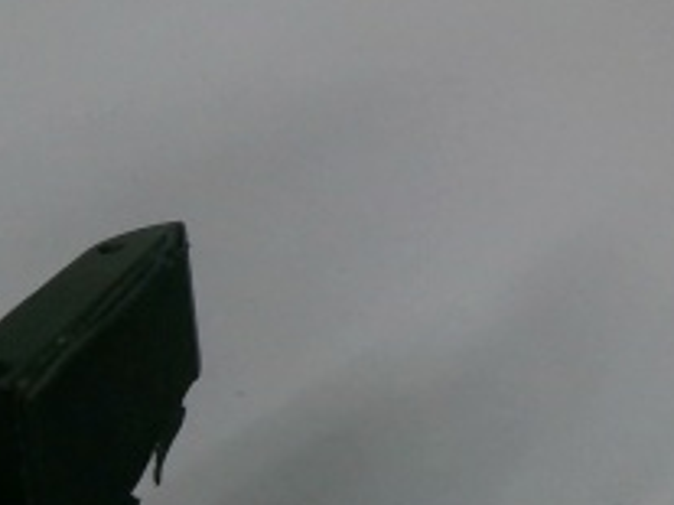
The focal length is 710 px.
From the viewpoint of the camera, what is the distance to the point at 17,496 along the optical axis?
6.6 cm

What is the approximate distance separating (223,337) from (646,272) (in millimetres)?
92

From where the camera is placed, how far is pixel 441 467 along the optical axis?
5.11 inches

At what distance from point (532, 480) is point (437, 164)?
0.076 meters

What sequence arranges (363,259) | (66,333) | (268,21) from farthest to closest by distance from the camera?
(268,21) → (363,259) → (66,333)

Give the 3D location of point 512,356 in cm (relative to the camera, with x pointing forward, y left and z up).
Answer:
(14.1, -3.6, -2.1)

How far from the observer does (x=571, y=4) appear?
200mm

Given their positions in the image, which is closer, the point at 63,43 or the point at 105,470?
the point at 105,470

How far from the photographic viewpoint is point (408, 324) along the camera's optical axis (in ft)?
0.478

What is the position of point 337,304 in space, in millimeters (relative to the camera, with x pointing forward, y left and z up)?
(148, 0, -11)

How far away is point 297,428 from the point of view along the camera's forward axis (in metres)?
0.135

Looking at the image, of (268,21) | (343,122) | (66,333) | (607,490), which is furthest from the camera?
(268,21)

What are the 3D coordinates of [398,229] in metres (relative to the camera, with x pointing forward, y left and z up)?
(0.158, -0.014, 0.005)

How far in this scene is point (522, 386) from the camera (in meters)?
0.138

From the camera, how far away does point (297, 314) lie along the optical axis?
0.147 meters

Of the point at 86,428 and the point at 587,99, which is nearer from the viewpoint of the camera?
the point at 86,428

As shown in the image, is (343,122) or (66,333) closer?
(66,333)

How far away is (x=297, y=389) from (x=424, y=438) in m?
0.026

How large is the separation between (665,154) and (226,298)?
11.2cm

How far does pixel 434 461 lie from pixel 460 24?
123mm

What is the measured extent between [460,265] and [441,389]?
29 mm

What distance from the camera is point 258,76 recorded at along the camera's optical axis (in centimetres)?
18.4

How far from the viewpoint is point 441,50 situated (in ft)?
0.623
